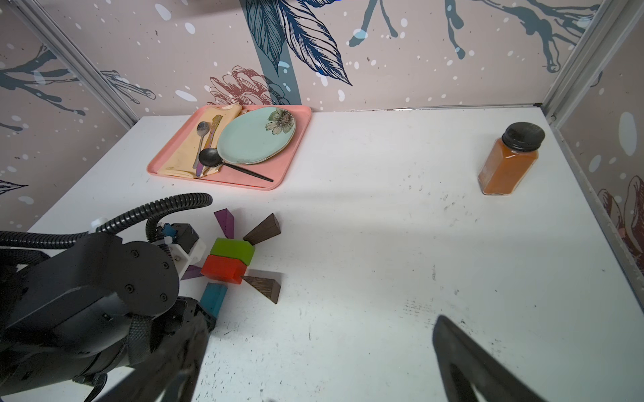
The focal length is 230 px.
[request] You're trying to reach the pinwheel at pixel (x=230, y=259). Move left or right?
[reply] left
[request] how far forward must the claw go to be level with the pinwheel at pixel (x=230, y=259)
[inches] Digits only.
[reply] 8.6
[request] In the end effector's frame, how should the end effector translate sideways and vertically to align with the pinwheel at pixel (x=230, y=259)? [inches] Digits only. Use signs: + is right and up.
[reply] -5.7, -6.0
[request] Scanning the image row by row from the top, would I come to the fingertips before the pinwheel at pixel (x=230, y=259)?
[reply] no
